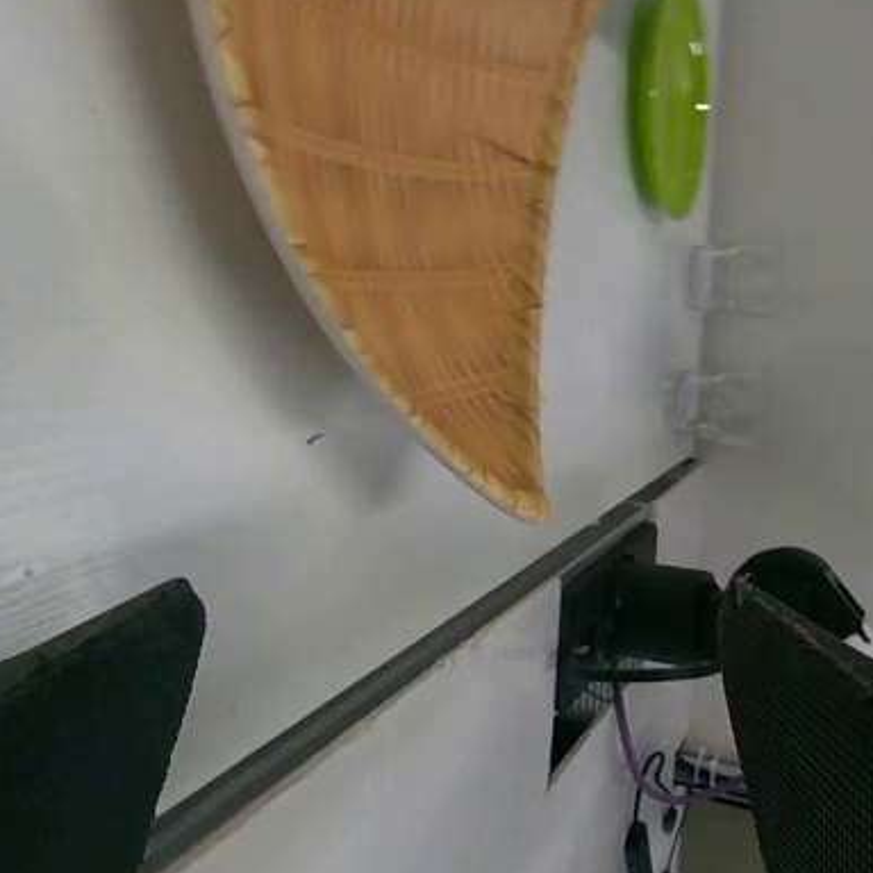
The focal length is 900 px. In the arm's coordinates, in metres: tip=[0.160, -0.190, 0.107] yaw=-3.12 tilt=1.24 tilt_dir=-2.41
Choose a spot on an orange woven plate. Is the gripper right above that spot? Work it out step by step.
Orange woven plate: pixel (389, 71)
Going straight down, the gripper lands at: (49, 525)
Gap right in the picture: about 0.134 m
Gap up in the picture: about 0.116 m
Picture right, in the arm's axes = (cos(yaw), sin(yaw)) = (cos(-3.12), sin(-3.12)) = (-1.000, -0.022)
Picture up, in the arm's axes = (-sin(yaw), cos(yaw)) = (0.022, -1.000)
Move = gap right * picture right + gap up * picture up = 0.134 * (-1.000, -0.022) + 0.116 * (0.022, -1.000) = (-0.131, -0.119) m
Target = tip + move = (0.160, -0.190) + (-0.131, -0.119) = (0.029, -0.309) m
Distance to move = sqrt((-0.131)^2 + (-0.119)^2) = 0.177 m
Lined up (within 0.02 m)? 0.177 >= 0.02, so no
